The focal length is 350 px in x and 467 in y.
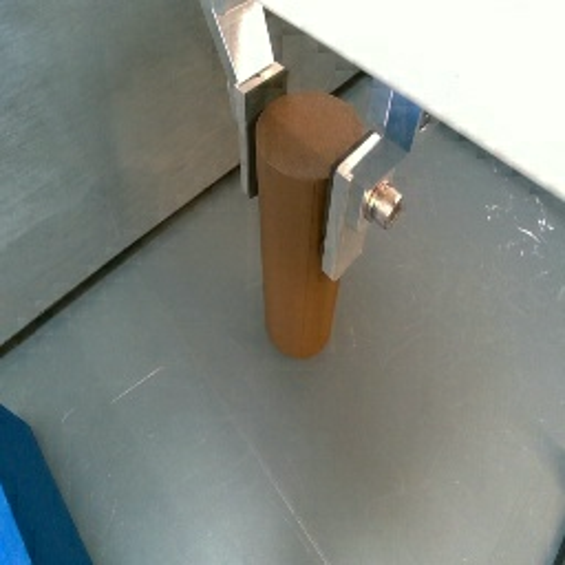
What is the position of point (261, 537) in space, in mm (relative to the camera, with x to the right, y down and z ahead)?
(-7, 87, 157)

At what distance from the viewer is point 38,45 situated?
20.3 centimetres

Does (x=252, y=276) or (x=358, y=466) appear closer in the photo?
(x=358, y=466)

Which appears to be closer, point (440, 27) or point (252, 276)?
point (440, 27)

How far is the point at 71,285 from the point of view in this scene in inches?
8.53

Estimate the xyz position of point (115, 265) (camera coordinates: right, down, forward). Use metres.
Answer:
(-0.109, -0.010, 0.235)

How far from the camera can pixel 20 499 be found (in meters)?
0.131

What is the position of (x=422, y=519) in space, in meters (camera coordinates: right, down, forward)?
(0.067, 0.081, 0.157)

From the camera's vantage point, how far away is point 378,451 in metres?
0.172

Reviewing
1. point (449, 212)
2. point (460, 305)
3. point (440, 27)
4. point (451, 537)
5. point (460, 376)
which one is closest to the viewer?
point (440, 27)

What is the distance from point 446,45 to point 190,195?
0.209 metres

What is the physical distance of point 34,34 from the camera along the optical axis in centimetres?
20.1

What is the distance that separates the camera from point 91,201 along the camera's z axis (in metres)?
0.220

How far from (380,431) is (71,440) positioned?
6.38 inches

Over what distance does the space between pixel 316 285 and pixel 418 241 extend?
0.357ft

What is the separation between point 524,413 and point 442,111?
163 mm

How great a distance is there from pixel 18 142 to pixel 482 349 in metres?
0.283

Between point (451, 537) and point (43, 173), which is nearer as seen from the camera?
point (451, 537)

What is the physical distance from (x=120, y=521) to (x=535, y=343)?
23.2 cm

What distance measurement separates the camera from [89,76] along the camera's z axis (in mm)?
215

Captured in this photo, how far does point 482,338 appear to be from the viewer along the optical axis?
0.650ft

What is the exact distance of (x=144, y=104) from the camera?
23.2 centimetres

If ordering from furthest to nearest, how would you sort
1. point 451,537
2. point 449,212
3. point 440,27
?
point 449,212 → point 451,537 → point 440,27
